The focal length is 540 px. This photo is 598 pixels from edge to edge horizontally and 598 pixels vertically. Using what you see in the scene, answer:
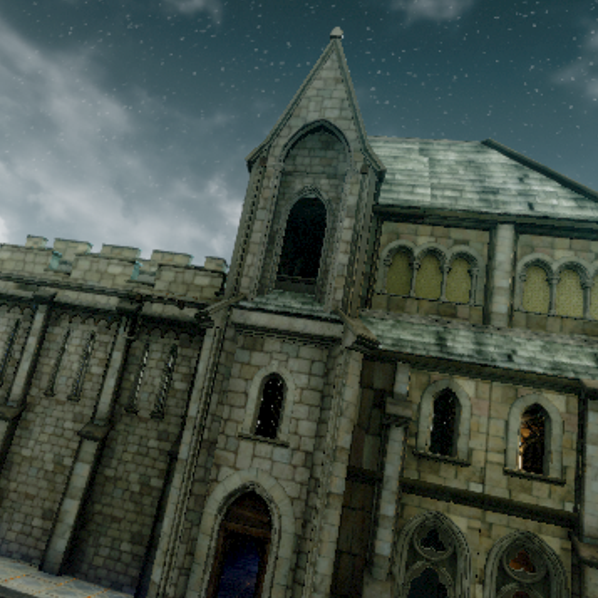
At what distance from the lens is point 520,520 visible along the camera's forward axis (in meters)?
15.1

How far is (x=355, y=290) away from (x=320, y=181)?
163 inches

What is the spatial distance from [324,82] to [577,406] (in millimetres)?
12669

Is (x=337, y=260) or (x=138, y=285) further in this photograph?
(x=138, y=285)

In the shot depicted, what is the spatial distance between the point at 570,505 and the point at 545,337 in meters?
4.91

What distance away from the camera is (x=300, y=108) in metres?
18.7

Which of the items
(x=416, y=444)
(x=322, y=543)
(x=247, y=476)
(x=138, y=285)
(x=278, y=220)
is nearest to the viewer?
(x=322, y=543)

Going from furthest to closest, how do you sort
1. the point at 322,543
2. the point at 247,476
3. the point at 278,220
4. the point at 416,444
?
1. the point at 278,220
2. the point at 416,444
3. the point at 247,476
4. the point at 322,543

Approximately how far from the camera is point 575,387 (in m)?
16.1

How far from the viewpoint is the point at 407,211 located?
1955cm

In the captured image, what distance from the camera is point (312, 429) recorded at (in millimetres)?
15163

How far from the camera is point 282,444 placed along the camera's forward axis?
14923mm

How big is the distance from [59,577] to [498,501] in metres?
12.7

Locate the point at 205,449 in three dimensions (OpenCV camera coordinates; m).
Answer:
(-2.72, 4.27, 14.83)

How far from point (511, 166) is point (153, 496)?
1854 cm

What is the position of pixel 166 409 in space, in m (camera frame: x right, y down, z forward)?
(-4.58, 3.77, 17.68)

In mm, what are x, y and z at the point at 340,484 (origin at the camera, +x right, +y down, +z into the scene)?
(1003, 4962, 14524)

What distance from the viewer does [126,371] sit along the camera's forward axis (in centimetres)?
1819

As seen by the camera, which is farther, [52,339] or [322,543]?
[52,339]

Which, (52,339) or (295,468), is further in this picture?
(52,339)

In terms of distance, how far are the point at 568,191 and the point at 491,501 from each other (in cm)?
1197

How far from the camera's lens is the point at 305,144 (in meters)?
18.8

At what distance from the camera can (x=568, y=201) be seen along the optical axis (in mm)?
20573
